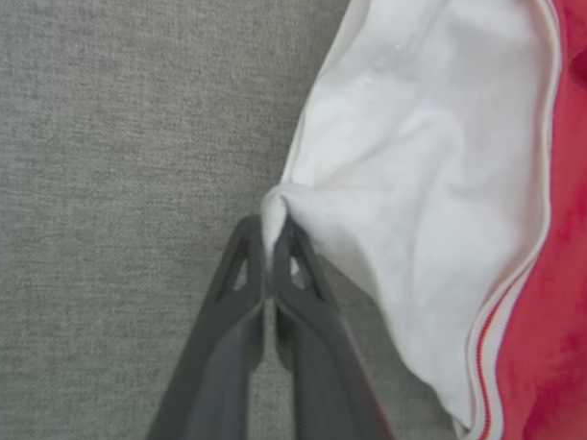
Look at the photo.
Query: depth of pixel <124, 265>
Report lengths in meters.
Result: 0.127
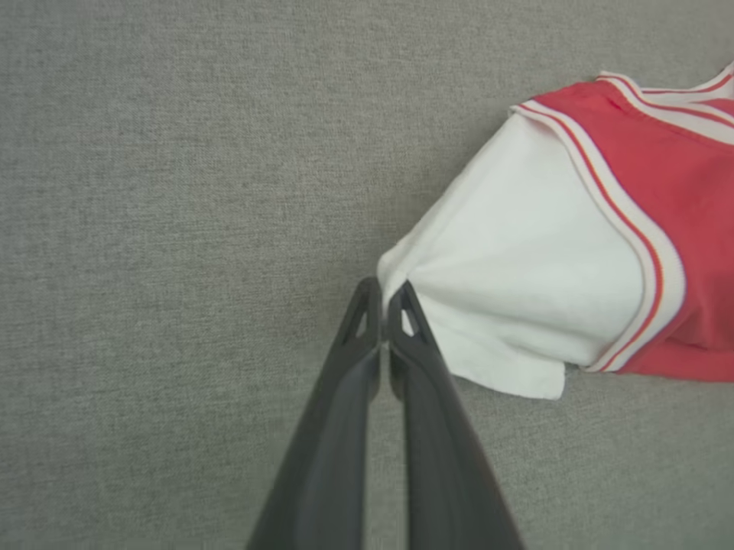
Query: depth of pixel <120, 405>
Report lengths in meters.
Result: 0.137
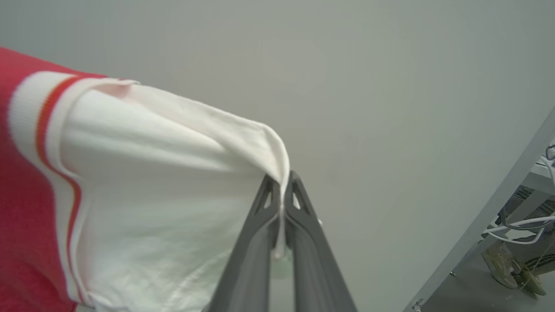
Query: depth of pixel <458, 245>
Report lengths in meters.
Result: 0.426
